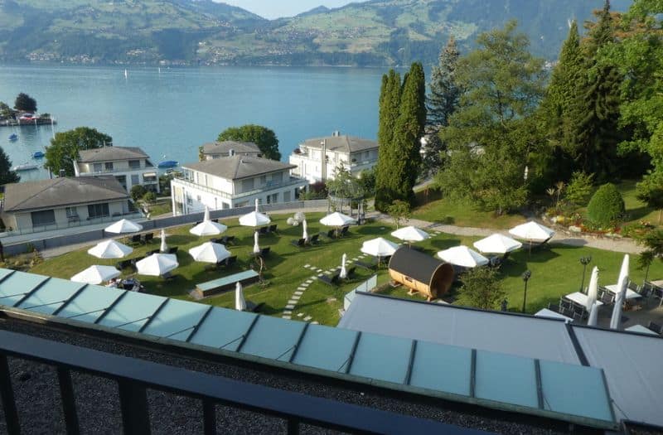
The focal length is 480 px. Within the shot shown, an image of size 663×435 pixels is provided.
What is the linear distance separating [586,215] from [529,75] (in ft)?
29.5

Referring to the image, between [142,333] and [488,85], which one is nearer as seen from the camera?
[142,333]

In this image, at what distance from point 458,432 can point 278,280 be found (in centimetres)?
2086

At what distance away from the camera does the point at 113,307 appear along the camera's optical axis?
6938mm

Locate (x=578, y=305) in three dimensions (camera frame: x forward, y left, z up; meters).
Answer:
(16.50, -8.57, -3.04)

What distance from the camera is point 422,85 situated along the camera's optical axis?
110ft

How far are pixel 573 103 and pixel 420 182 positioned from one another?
60.0ft

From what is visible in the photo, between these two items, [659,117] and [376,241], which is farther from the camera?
[376,241]

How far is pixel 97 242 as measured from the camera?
1096 inches

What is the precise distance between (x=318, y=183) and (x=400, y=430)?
52.1 m

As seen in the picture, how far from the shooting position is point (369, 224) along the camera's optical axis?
103 feet

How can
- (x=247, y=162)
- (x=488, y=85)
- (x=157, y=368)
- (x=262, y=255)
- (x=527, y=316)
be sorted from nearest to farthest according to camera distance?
1. (x=157, y=368)
2. (x=527, y=316)
3. (x=262, y=255)
4. (x=488, y=85)
5. (x=247, y=162)

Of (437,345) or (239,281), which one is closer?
(437,345)

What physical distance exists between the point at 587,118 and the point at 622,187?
5.10 m

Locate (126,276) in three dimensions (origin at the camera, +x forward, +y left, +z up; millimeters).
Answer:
(22266, 9587, -2750)

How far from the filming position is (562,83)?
3425 cm

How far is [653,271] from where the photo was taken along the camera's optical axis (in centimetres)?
1994

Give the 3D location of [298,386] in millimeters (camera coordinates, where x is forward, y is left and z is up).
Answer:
(4867, 334, -1727)

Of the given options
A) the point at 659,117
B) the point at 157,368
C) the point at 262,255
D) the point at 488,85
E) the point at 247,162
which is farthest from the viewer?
the point at 247,162

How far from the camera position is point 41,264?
80.9 ft

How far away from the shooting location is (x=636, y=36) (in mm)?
15711

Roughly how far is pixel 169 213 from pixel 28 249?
2309 cm

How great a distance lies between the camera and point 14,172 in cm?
5666
